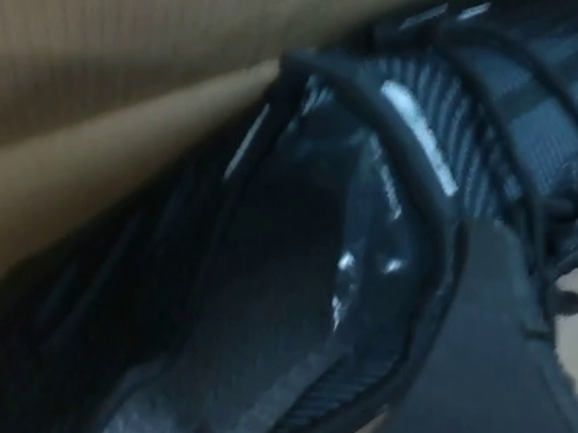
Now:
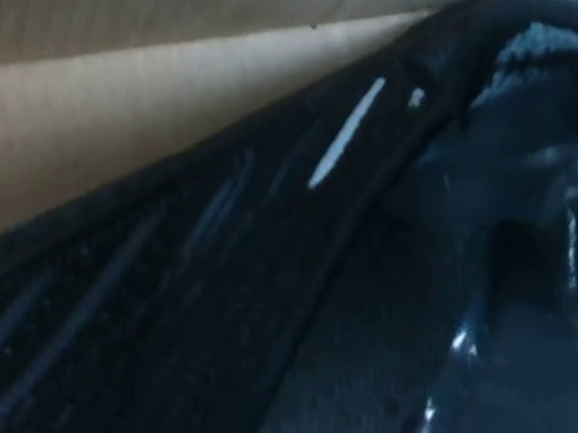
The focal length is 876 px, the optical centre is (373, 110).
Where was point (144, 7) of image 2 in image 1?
[117, 86]
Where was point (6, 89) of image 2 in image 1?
[41, 153]
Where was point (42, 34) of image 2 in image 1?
[55, 115]
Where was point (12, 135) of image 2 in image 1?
[51, 183]
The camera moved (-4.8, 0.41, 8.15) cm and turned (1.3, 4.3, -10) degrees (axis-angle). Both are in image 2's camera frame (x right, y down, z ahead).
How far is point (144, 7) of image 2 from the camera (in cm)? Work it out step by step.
Match in image 1: (117, 86)
Lens distortion: small
Without the rotation = (117, 86) rotated by (-1.3, -4.3, 10) degrees = (51, 54)
Shift in x = 51 − 144 = -93 px
Pixels from centre = 51 − 373 = -322 px
Depth = (focal length × move right − pixels from centre × move ahead) / shift = (876 × (-4.8) − (-322) × 8.15) / (-93) = (-4204.8 − (-2624.3)) / (-93) = -1580.5 / (-93) = 17.0 cm
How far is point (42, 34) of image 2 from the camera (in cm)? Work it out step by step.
Match in image 1: (55, 115)
Lens distortion: small
Without the rotation = (55, 115) rotated by (-1.3, -4.3, 10) degrees = (-19, 72)
Shift in x = -19 − 42 = -61 px
Pixels from centre = -19 − 373 = -392 px
Depth = (focal length × move right − pixels from centre × move ahead) / shift = (876 × (-4.8) − (-392) × 8.15) / (-61) = (-4204.8 − (-3194.8)) / (-61) = -1010 / (-61) = 16.6 cm
